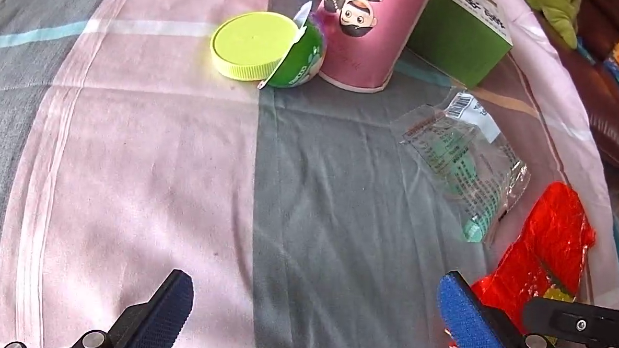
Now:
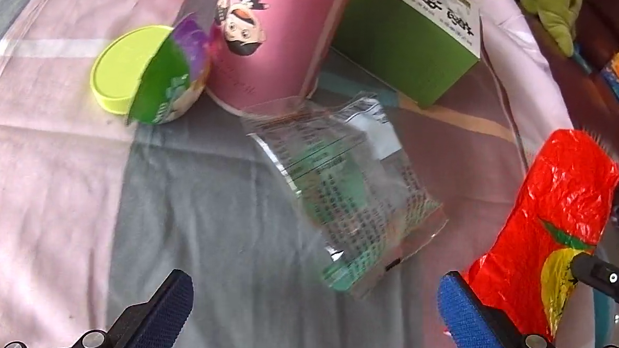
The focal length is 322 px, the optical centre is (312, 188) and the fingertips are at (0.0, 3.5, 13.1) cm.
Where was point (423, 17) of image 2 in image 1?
[470, 15]
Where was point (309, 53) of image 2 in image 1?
[401, 40]
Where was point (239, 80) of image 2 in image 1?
[348, 57]
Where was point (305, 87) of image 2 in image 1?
[392, 67]
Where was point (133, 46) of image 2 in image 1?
[244, 27]
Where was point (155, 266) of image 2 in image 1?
[296, 203]
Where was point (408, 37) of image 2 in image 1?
[457, 31]
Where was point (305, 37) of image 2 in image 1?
[402, 25]
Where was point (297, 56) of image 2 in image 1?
[394, 41]
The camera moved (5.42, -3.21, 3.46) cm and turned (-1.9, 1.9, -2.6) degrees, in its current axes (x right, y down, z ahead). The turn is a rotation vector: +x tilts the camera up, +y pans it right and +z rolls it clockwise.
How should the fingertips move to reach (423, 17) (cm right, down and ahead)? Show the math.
Match in image 1: (470, 15)
Lens distortion: too large to triangulate
Estimated depth ≈ 16.1 cm
Right of the camera ≈ 6.5 cm
Down from the camera ≈ -10.0 cm
From the fingertips = (right, down, depth) - fingertips = (6.5, -10.0, 16.1) - (0.0, 3.5, 13.1) = (6.5, -13.5, 3.0) cm
Would the fingertips close on that exact spot? no
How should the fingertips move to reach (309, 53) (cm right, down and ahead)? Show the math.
Match in image 1: (401, 40)
Lens distortion: too large to triangulate
Estimated depth ≈ 13.7 cm
Right of the camera ≈ -0.1 cm
Down from the camera ≈ -6.2 cm
From the fingertips = (right, down, depth) - fingertips = (-0.1, -6.2, 13.7) - (0.0, 3.5, 13.1) = (-0.1, -9.7, 0.6) cm
Would the fingertips close on that exact spot? no
